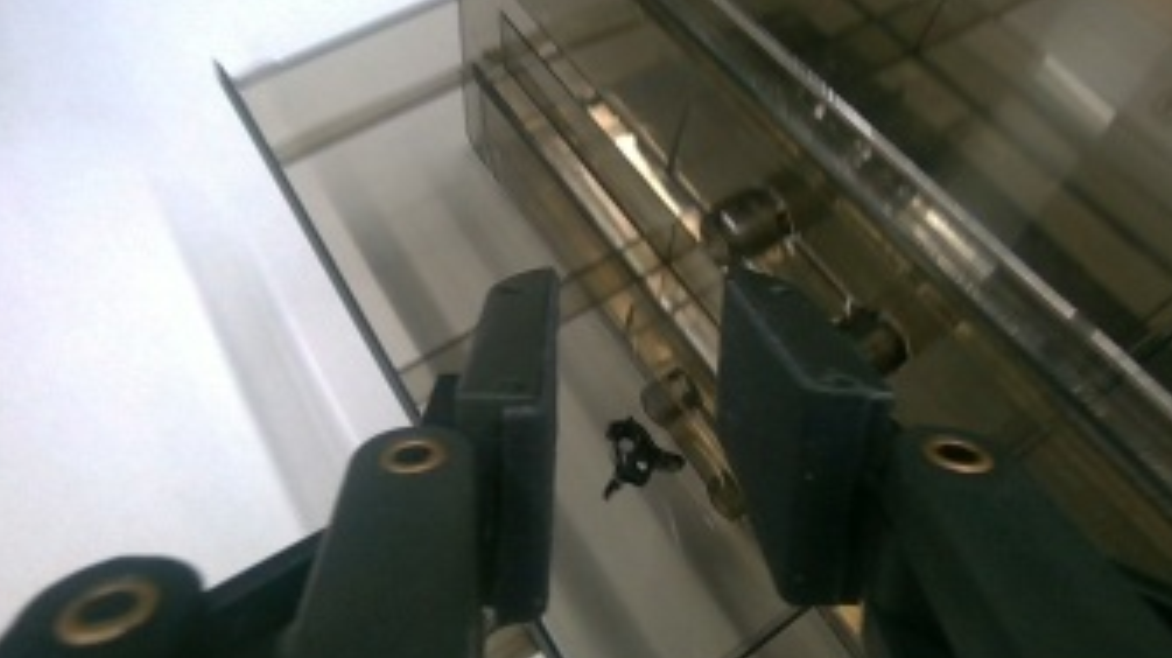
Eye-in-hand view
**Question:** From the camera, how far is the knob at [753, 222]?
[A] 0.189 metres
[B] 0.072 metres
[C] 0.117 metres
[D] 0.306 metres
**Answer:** [C]

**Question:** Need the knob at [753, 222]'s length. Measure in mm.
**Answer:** 14 millimetres.

